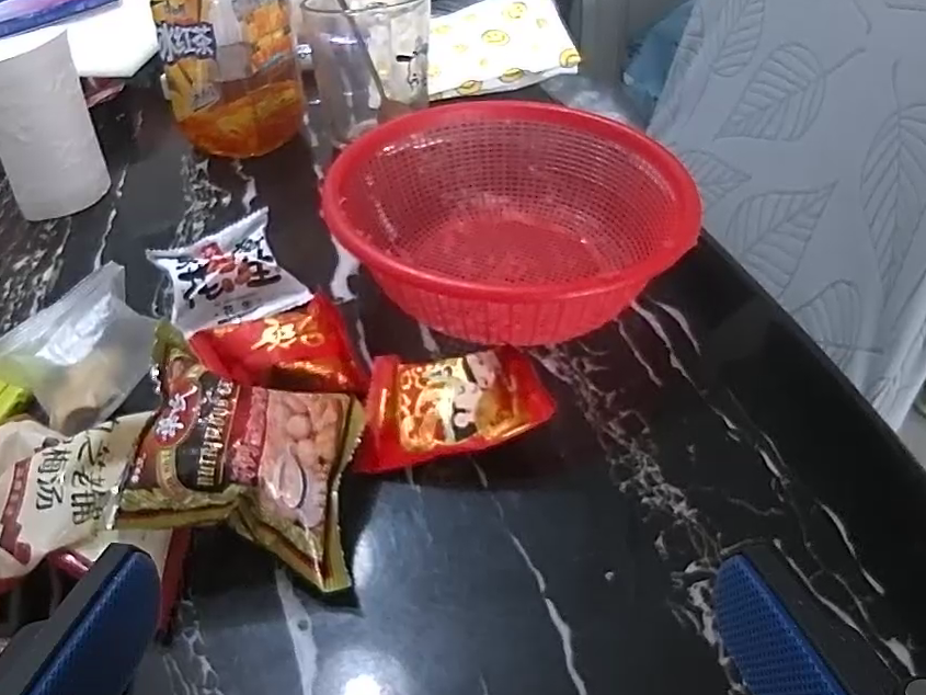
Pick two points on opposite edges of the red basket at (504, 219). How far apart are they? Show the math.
Real size ≈ 16.4 cm
Edges: (324, 214), (698, 230)
Apparent size = √((698 - 324)² + (230 - 214)²) = 374 px
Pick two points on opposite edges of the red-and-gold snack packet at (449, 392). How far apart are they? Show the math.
Real size ≈ 3.8 cm
Edges: (447, 358), (454, 453)
Apparent size = √((454 - 447)² + (453 - 358)²) = 95 px
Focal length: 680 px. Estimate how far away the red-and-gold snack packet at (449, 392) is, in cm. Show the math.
Depth = focal length × real size / apparent size = 680 × 3.8 / 95 = 27.2 cm
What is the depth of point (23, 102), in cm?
36.8
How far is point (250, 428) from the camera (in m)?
0.213
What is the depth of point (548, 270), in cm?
34.9
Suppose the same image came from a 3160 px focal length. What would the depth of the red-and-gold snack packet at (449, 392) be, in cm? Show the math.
Depth = focal length × real size / apparent size = 3160 × 3.8 / 95 = 126.4 cm
